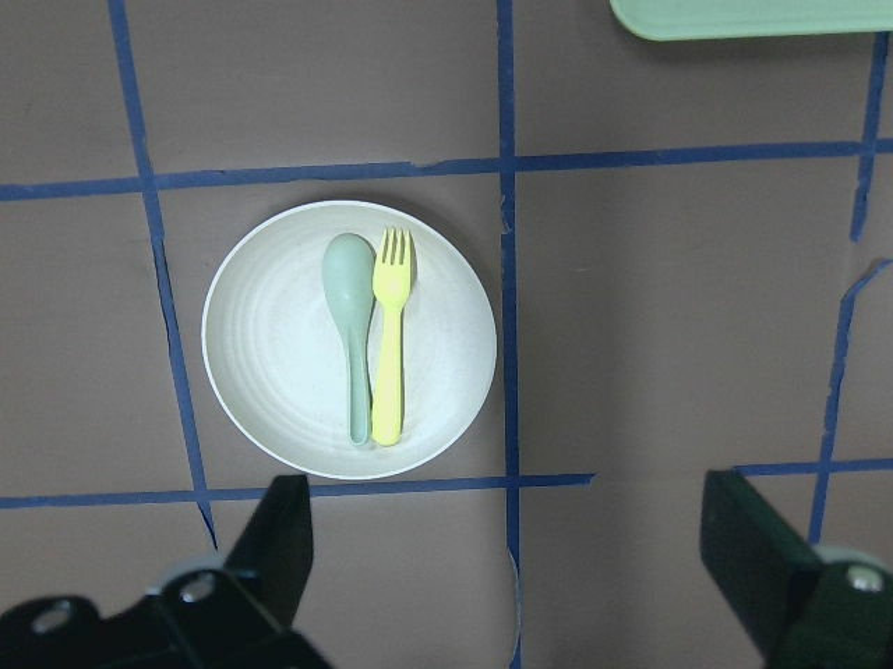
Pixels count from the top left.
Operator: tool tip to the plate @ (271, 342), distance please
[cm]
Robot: approximately 34.1 centimeters
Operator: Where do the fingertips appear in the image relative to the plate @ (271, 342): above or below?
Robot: below
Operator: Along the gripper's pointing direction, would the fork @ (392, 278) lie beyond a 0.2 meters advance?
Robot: yes
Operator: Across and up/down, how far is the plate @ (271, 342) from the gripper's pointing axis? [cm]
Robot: 15.2 centimeters left and 3.2 centimeters down
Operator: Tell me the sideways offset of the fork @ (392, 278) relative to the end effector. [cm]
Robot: 6.1 centimeters left
